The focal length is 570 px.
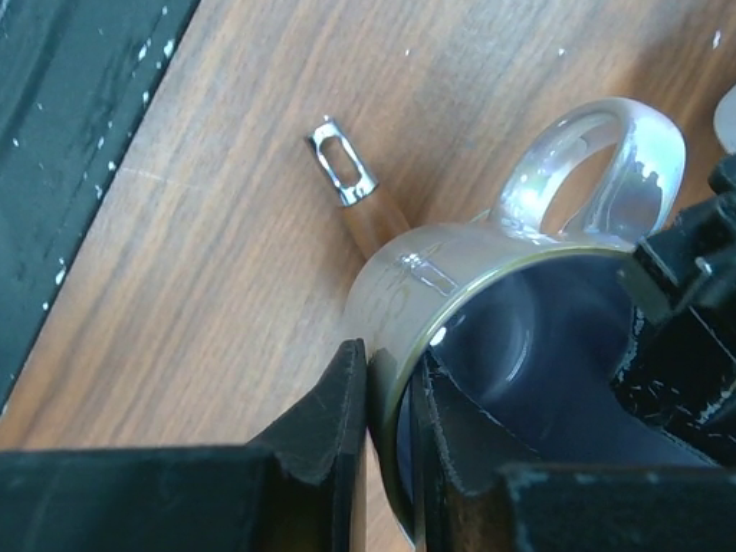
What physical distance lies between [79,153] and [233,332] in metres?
0.106

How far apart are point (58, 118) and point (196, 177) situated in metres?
0.061

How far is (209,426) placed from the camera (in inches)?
11.58

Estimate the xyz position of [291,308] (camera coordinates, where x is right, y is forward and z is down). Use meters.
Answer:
(-0.038, 0.286, 0.016)

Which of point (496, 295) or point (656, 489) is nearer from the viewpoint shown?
point (656, 489)

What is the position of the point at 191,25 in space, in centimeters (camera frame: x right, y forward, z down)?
(-7.7, 25.1, -10.9)

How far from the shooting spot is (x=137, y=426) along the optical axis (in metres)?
0.288

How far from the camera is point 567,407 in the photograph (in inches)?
6.66

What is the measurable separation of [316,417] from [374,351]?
0.159 feet

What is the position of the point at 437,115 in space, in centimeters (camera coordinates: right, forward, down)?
(3.4, 27.5, -7.8)

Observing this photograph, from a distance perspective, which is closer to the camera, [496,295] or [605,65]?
[496,295]

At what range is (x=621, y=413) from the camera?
6.02 inches

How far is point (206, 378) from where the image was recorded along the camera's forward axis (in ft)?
0.945

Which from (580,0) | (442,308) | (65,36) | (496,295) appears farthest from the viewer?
(580,0)

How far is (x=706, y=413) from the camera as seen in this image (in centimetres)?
10.4

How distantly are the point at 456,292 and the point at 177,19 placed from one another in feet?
0.668

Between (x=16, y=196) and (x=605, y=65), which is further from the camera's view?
(x=605, y=65)

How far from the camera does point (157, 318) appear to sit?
277mm

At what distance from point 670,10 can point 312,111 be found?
190 mm

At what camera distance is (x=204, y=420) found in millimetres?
293

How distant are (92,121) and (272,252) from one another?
9.6 cm

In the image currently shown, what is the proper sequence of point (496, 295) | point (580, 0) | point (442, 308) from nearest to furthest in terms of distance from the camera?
point (442, 308) → point (496, 295) → point (580, 0)

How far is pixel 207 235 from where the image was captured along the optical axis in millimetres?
272
